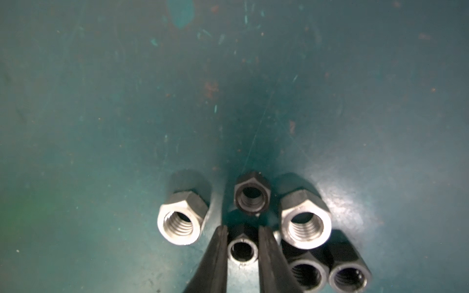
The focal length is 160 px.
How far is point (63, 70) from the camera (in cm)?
8.9
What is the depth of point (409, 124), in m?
0.076
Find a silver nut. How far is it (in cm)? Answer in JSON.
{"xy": [243, 236], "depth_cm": 8.7}
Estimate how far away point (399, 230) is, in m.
0.087
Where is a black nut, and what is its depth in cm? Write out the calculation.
Location: (253, 186)
Edge pixels: (234, 193), (270, 193)
Apparent size = 270 - 234 = 36 px
Physical size ≈ 1.8 cm
Distance = focal length × physical size / apparent size = 160 × 1.8 / 36 = 8.0 cm
